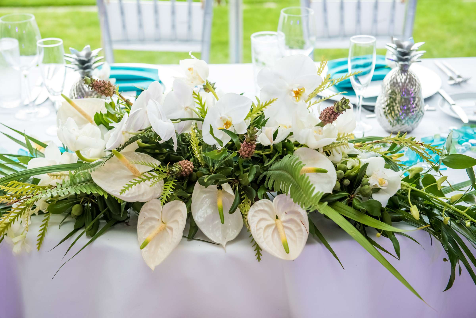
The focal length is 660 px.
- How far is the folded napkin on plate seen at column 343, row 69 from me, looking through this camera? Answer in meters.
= 1.664
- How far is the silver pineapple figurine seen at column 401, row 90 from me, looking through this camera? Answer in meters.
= 1.407
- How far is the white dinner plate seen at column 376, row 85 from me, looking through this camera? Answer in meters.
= 1.629
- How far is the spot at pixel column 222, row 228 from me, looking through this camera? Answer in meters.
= 1.028
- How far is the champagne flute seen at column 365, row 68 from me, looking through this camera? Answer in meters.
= 1.406
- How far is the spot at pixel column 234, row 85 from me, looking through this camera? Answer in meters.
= 1.679
